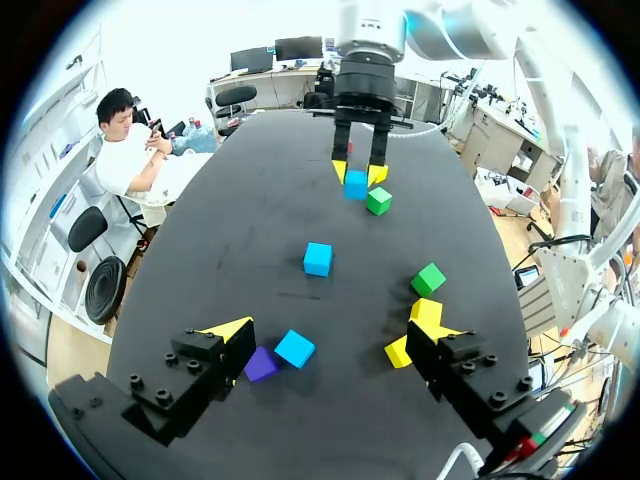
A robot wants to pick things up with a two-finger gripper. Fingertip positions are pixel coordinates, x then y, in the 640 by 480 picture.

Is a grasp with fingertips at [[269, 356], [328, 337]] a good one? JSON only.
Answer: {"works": false, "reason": "blocked"}

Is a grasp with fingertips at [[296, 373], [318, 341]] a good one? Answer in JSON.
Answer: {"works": true}

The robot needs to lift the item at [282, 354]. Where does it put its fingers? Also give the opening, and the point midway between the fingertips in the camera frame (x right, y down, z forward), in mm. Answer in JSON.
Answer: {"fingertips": [[278, 337], [317, 364]], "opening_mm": 54, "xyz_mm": [-36, 118, 211]}

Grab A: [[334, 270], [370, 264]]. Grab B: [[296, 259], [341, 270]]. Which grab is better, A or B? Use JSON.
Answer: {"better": "B", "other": "finger_hits_object"}

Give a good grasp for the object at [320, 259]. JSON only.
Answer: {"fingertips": [[299, 260], [337, 266]]}

